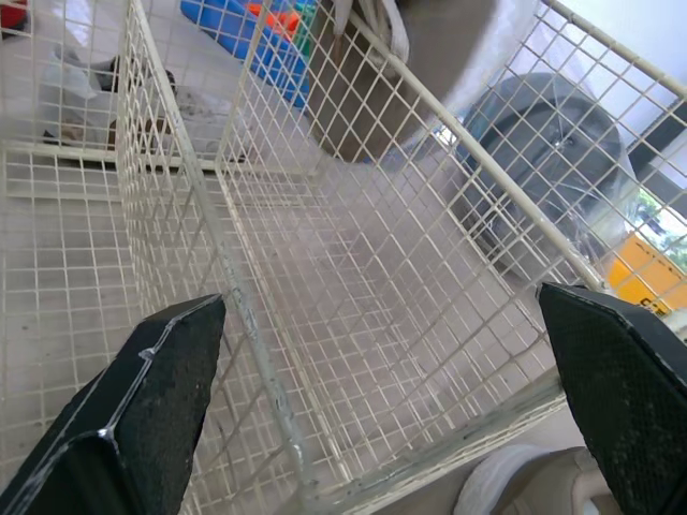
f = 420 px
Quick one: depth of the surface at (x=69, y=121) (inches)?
12.6

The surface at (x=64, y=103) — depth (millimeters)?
322

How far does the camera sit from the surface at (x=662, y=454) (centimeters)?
6.1

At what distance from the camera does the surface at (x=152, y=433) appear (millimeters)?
65

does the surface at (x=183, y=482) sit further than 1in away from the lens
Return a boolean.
True

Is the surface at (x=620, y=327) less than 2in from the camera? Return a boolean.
False

